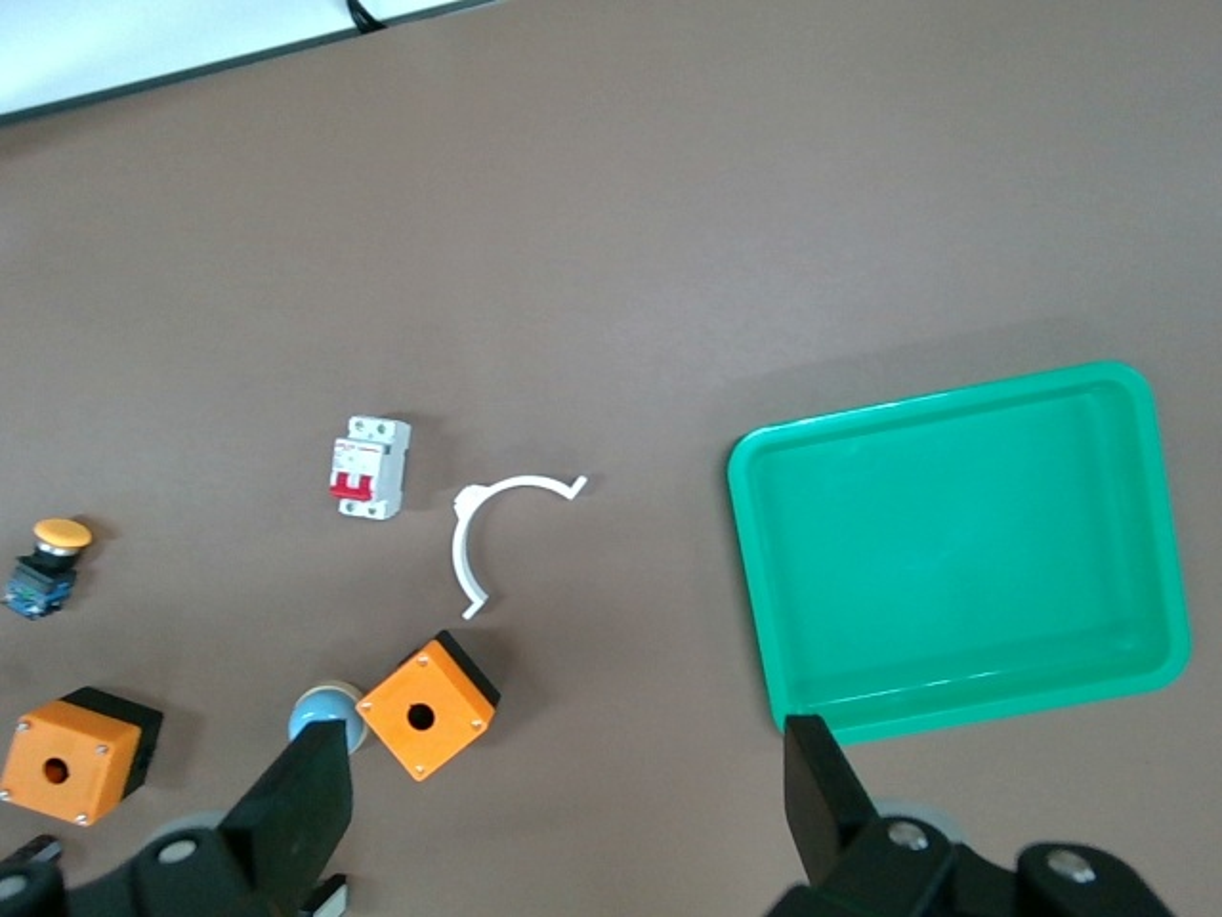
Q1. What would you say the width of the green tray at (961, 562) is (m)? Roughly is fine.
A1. 0.34 m

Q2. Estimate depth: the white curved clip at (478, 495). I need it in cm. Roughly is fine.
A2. 60 cm

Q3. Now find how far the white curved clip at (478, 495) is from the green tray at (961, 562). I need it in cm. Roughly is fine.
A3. 40 cm

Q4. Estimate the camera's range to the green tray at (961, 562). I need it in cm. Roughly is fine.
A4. 60 cm

